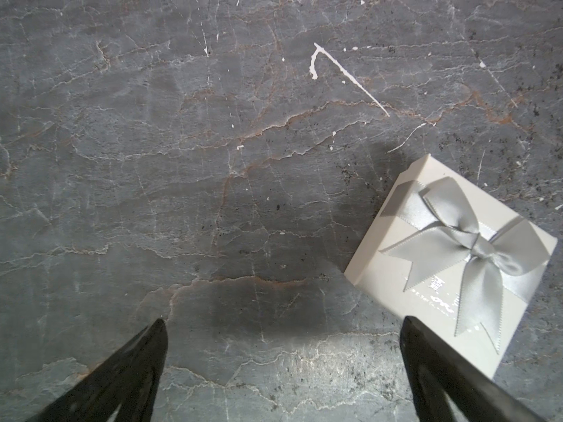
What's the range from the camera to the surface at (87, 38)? 16.2 cm
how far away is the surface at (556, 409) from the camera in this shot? 14.1 cm
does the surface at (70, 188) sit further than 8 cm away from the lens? Yes
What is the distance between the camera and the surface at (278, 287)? 14.7 cm
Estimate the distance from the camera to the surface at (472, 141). 15.6 cm
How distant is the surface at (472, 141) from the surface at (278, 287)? 15.7 cm
